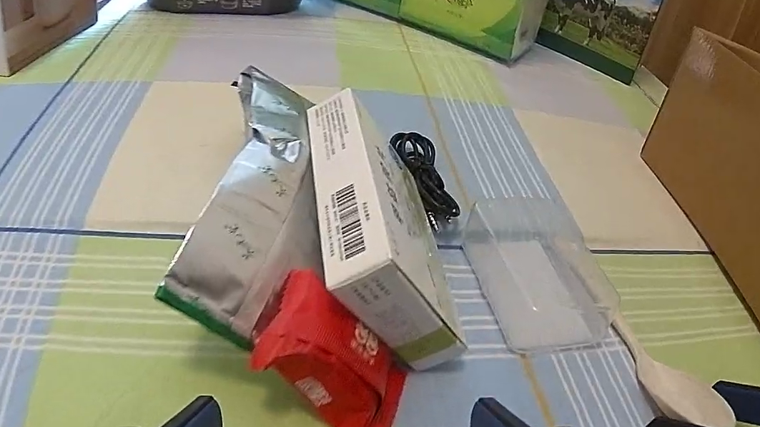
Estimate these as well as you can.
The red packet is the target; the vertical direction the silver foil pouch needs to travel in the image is down.
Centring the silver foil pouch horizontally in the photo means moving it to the right.
